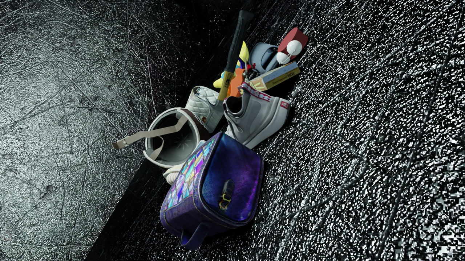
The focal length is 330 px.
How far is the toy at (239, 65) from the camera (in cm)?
142.5
